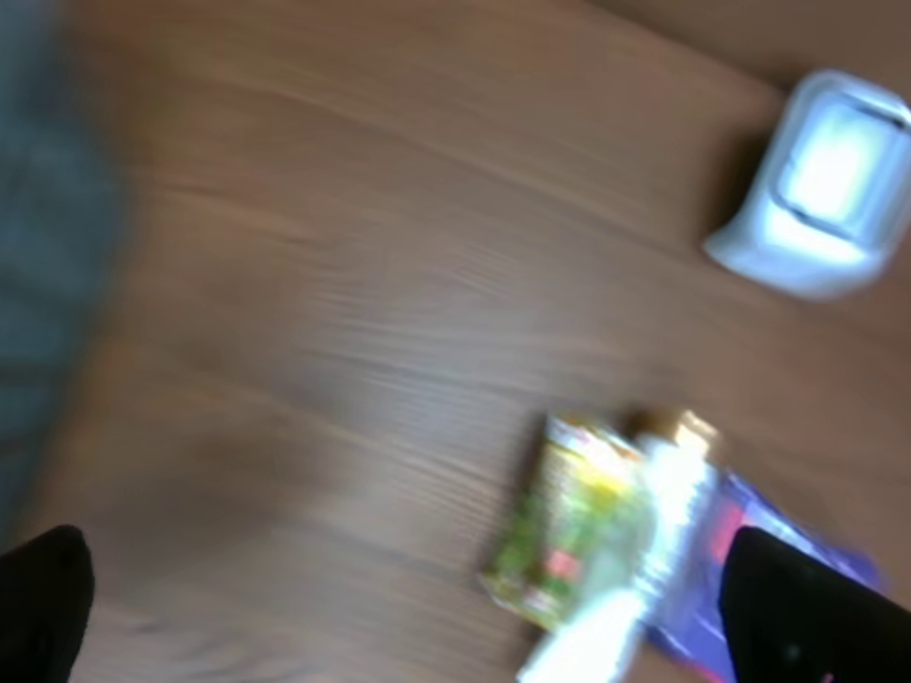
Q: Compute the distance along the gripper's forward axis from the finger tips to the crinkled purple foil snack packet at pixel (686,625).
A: 0.208m.
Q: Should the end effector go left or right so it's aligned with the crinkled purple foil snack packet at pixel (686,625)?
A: Right.
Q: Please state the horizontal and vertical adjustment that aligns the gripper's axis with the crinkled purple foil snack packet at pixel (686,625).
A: 0.190m to the right, 0.269m down.
